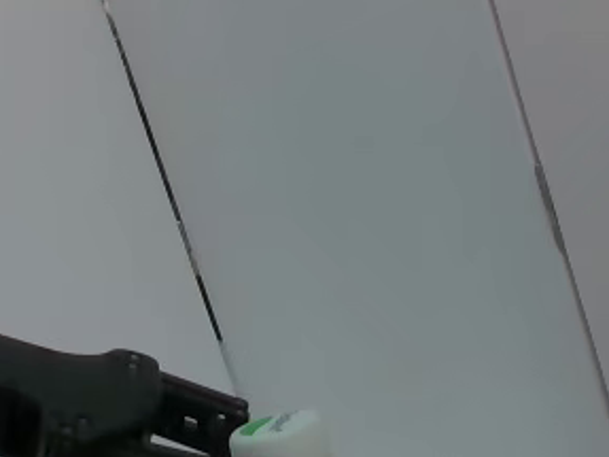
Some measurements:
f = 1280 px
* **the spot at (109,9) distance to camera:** 98.0 cm
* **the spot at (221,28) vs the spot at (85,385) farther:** the spot at (221,28)
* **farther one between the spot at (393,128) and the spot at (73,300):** the spot at (73,300)
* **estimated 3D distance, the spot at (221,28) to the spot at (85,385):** 47.7 cm
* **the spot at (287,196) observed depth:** 86.3 cm
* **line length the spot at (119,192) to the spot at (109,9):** 13.6 cm
